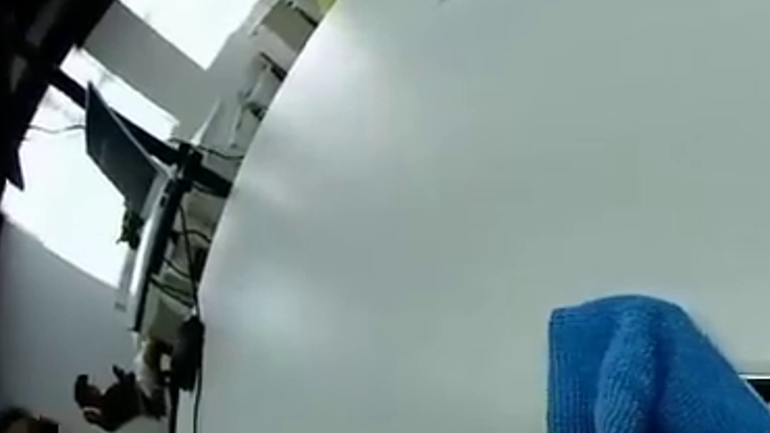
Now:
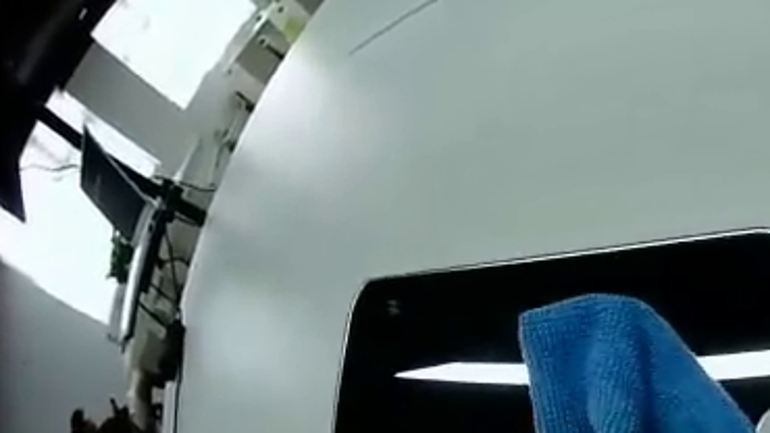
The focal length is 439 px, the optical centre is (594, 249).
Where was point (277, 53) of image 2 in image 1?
[308, 17]
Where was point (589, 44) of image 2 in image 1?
out of view
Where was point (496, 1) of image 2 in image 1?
out of view
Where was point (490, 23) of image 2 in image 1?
out of view
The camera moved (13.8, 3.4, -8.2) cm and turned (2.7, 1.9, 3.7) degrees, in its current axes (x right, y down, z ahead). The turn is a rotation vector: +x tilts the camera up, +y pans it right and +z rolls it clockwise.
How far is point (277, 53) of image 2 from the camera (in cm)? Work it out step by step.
Match in image 1: (308, 17)
Lens distortion: too large to triangulate
Estimated depth ≈ 340.8 cm
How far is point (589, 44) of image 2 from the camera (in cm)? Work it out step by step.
Match in image 1: out of view, so can't triangulate
Estimated depth ≈ 22.0 cm
